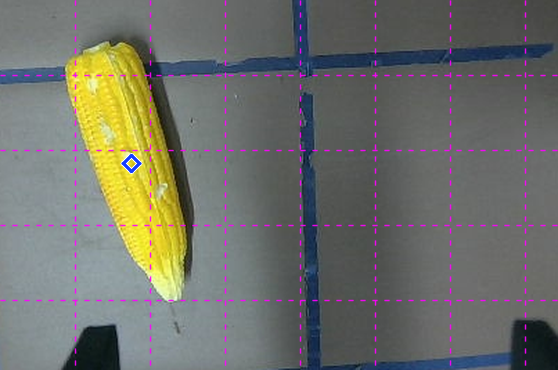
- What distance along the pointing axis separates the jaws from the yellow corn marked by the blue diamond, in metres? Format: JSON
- {"value_m": 0.256}
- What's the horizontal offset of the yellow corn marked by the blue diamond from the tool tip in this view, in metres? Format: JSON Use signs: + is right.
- {"right_m": -0.096}
